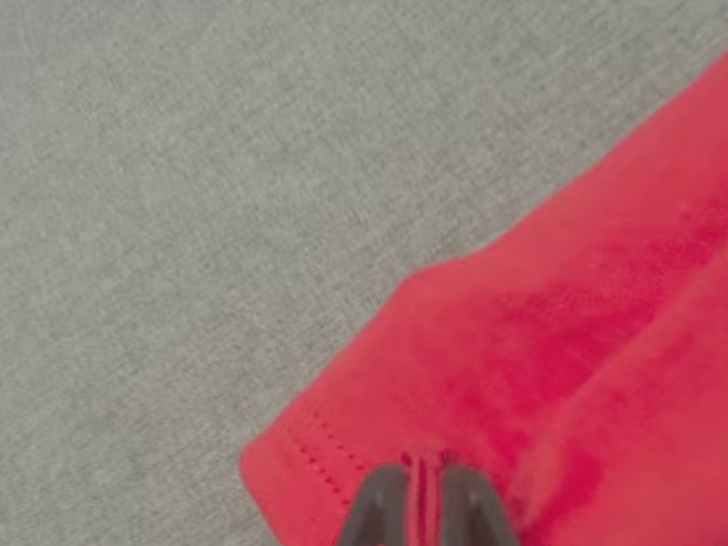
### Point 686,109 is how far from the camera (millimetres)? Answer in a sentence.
Point 686,109 lies at roughly 135 mm from the camera.

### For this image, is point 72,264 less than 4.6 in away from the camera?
no

